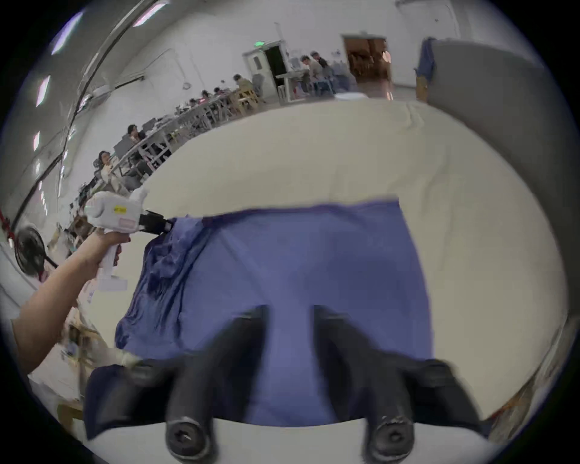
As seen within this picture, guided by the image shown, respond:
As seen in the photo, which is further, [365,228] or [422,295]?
[365,228]

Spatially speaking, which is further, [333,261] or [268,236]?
[268,236]

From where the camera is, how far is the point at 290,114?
831 millimetres

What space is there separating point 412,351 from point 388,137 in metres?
0.569

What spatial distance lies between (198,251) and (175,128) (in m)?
2.405

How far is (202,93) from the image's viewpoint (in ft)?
13.907

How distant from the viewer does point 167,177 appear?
729mm

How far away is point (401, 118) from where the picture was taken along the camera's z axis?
0.545 metres

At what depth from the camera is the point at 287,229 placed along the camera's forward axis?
305mm

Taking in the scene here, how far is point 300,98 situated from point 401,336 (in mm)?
4749

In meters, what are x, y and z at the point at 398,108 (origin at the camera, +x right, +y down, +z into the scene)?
(0.590, -0.674, 0.650)

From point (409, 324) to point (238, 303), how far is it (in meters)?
0.244

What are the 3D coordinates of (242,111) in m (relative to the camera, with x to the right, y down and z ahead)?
(-1.278, -3.238, 3.738)

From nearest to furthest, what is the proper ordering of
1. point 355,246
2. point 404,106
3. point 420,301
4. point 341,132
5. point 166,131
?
point 420,301, point 355,246, point 341,132, point 404,106, point 166,131

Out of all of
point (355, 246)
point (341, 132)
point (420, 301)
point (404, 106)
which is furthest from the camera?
point (404, 106)

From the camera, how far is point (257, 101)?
13.332ft

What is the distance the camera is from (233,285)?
259 mm

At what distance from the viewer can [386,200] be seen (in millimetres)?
292

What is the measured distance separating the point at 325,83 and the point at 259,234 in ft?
14.591

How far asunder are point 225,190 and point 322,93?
15.126 feet

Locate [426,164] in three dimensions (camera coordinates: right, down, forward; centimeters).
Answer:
(35.4, -17.6, 33.0)

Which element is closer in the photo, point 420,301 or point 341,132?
point 420,301

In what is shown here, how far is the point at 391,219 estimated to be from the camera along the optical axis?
0.265 m
